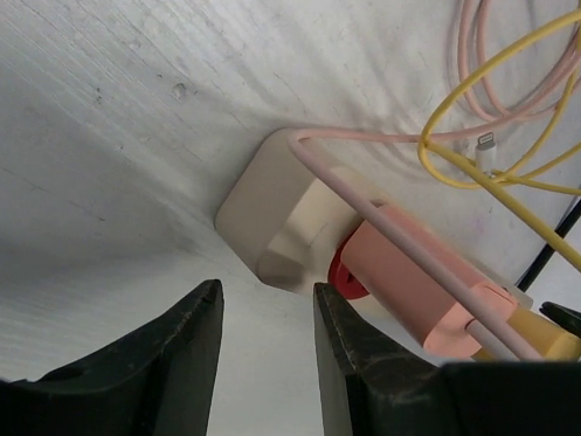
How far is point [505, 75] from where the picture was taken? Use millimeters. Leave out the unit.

207

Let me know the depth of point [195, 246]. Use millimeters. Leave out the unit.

160

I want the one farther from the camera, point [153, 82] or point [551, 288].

point [551, 288]

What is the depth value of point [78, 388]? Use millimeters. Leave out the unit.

61

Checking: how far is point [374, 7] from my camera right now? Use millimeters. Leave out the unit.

150

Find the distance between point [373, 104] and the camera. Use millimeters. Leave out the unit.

172

